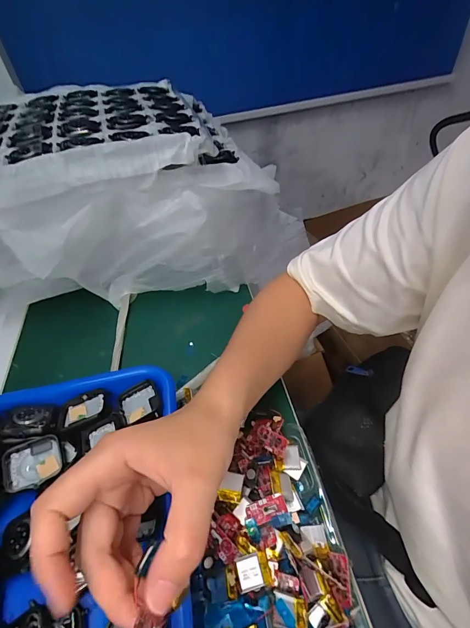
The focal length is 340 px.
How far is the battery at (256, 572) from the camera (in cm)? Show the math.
Edge pixels: (249, 554), (257, 590)
Physical size ≈ 2.5 cm
Size in the image = √((257 − 249)² + (590 − 554)²) = 37 px
Distance from the camera = focal length × physical size / size in the image = 340 × 2.5 / 37 = 23.0 cm
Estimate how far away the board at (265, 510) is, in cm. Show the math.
Edge pixels: (245, 511), (288, 511)
Physical size ≈ 3.1 cm
Size in the image = 288 − 245 = 43 px
Distance from the camera = focal length × physical size / size in the image = 340 × 3.1 / 43 = 24.5 cm
